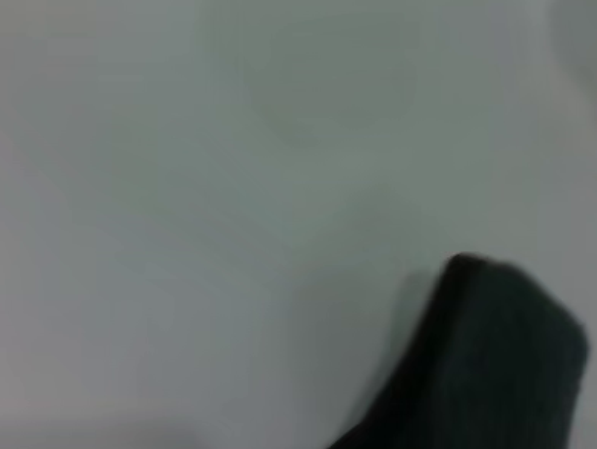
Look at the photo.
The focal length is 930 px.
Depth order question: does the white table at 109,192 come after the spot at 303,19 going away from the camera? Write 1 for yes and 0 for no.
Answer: 0
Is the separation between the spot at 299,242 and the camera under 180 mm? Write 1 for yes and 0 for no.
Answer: 0
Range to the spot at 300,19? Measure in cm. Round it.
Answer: 28 cm
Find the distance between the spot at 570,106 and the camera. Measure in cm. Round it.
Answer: 28 cm
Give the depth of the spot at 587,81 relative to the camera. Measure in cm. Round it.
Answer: 29 cm
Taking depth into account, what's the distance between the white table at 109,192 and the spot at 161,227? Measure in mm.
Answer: 16 mm
